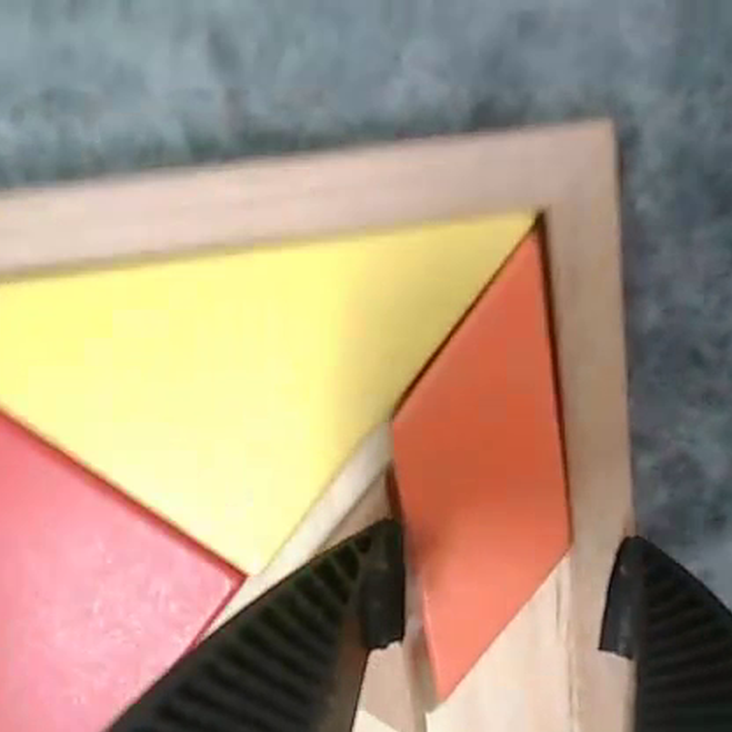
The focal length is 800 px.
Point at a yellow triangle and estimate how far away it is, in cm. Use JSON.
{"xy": [224, 396], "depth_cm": 12.3}
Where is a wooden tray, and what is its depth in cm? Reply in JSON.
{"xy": [595, 264], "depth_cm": 11.4}
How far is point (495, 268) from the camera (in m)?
0.115
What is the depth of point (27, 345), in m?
0.122
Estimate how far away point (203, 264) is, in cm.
11.7
